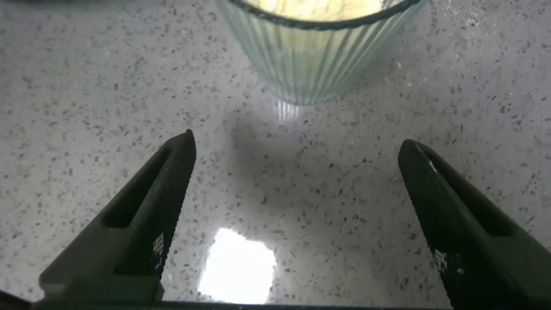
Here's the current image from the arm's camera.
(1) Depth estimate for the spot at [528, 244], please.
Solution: about 7.1 cm
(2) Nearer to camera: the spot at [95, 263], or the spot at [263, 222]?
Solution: the spot at [95, 263]
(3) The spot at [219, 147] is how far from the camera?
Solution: about 18.2 cm
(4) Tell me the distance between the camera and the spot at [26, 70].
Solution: about 19.6 cm
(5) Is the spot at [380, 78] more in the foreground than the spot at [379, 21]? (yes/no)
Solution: no
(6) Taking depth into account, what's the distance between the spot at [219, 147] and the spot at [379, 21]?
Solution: about 12.9 cm
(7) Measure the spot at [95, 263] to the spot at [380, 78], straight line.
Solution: about 17.4 cm
